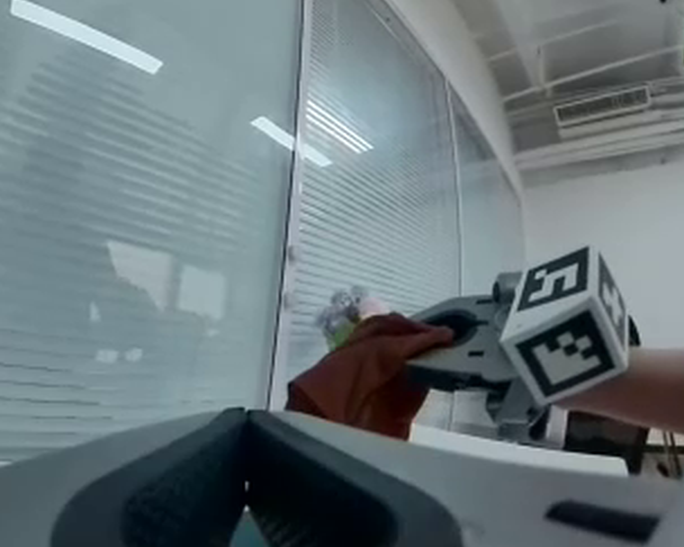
> What's the camera's distance to the surface at <475, 97>? A rough figure will do. Reply in plain English.
The camera is 232 cm from the surface at <475, 97>.
> Give me the depth of the cloth at pixel <358, 370>. A rough figure will do. Reply in plain English.
The camera is 28 cm from the cloth at pixel <358, 370>.
> The surface at <64, 379> is how far from the cloth at pixel <358, 370>? A rough figure will do. Reply in plain English.
The distance is about 39 cm.
> How far is the surface at <289, 122> from me, looking through this camera? A rough figure will do. Reply in plain English.
It's roughly 71 cm from the lens.
> Is the camera closer to the surface at <532, 86> than to the surface at <64, 379>?
no
> Where along the depth axis is the surface at <385, 93>, counting from the camera? A rough figure will do. Reply in plain English.
It's about 113 cm away.
